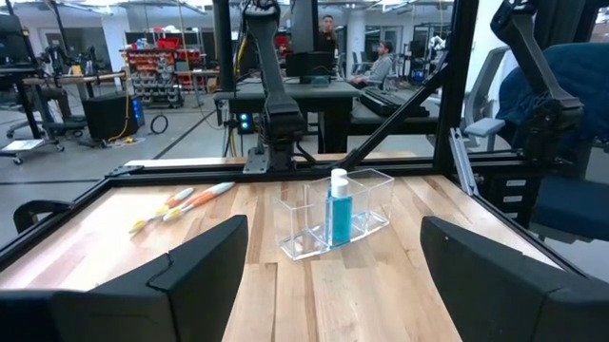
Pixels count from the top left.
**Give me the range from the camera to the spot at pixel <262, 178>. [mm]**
664 millimeters

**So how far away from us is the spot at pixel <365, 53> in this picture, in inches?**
160.4 inches

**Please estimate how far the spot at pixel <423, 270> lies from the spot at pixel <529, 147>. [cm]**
53.0 centimeters

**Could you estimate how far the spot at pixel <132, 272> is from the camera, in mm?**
66 millimeters

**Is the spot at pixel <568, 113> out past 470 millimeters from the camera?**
yep

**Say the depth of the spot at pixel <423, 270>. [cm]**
39.0 centimeters

